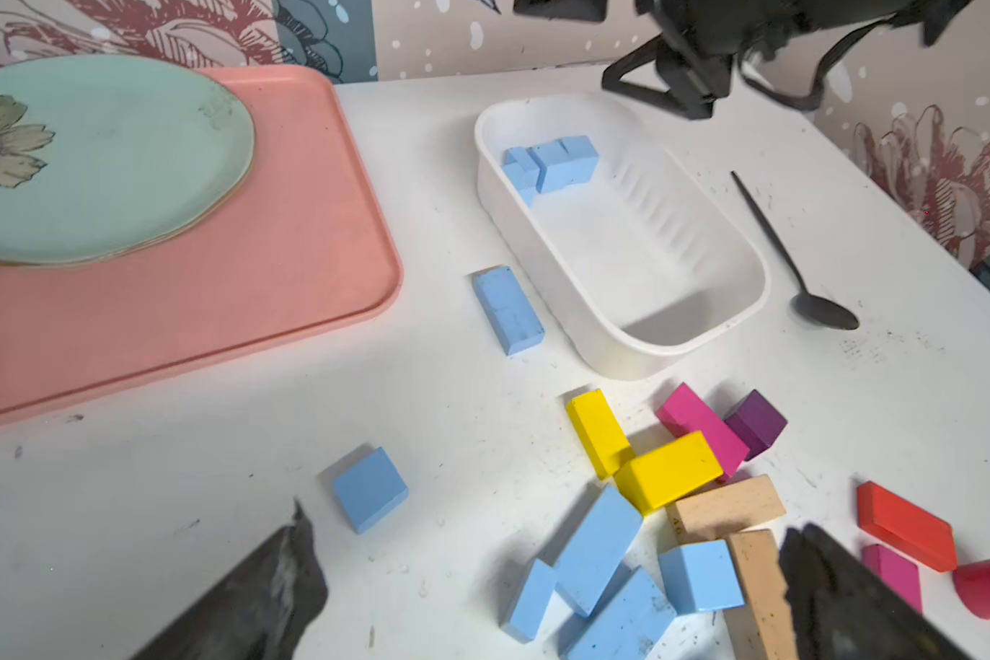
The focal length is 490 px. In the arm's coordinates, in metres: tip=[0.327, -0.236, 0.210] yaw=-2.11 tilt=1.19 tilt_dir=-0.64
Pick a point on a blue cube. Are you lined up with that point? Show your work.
Blue cube: at (521, 625)
Going straight down, the gripper lands at: (444, 647)
Error right in the image ≈ 0.033 m
Error up in the image ≈ 0.007 m
Image right, in the arm's axes = (cos(yaw), sin(yaw)) = (cos(-2.11), sin(-2.11)) = (-0.513, -0.858)
Image up, in the arm's axes = (-sin(yaw), cos(yaw)) = (0.858, -0.513)
Move = error right × image right + error up × image up = 0.033 × (-0.513, -0.858) + 0.007 × (0.858, -0.513) = (-0.011, -0.032) m
Target = tip + move = (0.327, -0.236) + (-0.011, -0.032) = (0.316, -0.268) m
Distance to move = √((-0.011)² + (-0.032)²) = 0.034 m
Lined up (within 0.02 m)? 0.034 ≥ 0.02, so no
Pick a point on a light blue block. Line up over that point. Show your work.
Light blue block: at (699, 570)
Going straight down, the gripper lands at: (444, 647)
Error right in the image ≈ 0.130 m
Error up in the image ≈ 0.031 m
Image right, in the arm's axes = (cos(yaw), sin(yaw)) = (cos(-2.11), sin(-2.11)) = (-0.513, -0.858)
Image up, in the arm's axes = (-sin(yaw), cos(yaw)) = (0.858, -0.513)
Move = error right × image right + error up × image up = 0.130 × (-0.513, -0.858) + 0.031 × (0.858, -0.513) = (-0.040, -0.127) m
Target = tip + move = (0.327, -0.236) + (-0.040, -0.127) = (0.287, -0.363) m
Distance to move = √((-0.040)² + (-0.127)²) = 0.133 m
Lined up to begin with (within 0.02 m)? 0.133 ≥ 0.02, so no
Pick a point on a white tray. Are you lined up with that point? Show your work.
White tray: at (646, 273)
Going straight down, the gripper lands at: (444, 647)
Error right in the image ≈ 0.141 m
Error up in the image ≈ 0.251 m
Image right, in the arm's axes = (cos(yaw), sin(yaw)) = (cos(-2.11), sin(-2.11)) = (-0.513, -0.858)
Image up, in the arm's axes = (-sin(yaw), cos(yaw)) = (0.858, -0.513)
Move = error right × image right + error up × image up = 0.141 × (-0.513, -0.858) + 0.251 × (0.858, -0.513) = (0.143, -0.250) m
Target = tip + move = (0.327, -0.236) + (0.143, -0.250) = (0.470, -0.486) m
Distance to move = √(0.143² + (-0.250)²) = 0.288 m
Lined up (within 0.02 m)? 0.288 ≥ 0.02, so no
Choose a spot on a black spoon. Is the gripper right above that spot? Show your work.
Black spoon: at (819, 309)
Going straight down, the gripper lands at: (444, 647)
Error right in the image ≈ 0.300 m
Error up in the image ≈ 0.234 m
Image right, in the arm's axes = (cos(yaw), sin(yaw)) = (cos(-2.11), sin(-2.11)) = (-0.513, -0.858)
Image up, in the arm's axes = (-sin(yaw), cos(yaw)) = (0.858, -0.513)
Move = error right × image right + error up × image up = 0.300 × (-0.513, -0.858) + 0.234 × (0.858, -0.513) = (0.047, -0.377) m
Target = tip + move = (0.327, -0.236) + (0.047, -0.377) = (0.374, -0.613) m
Distance to move = √(0.047² + (-0.377)²) = 0.380 m
Lined up (within 0.02 m)? 0.380 ≥ 0.02, so no
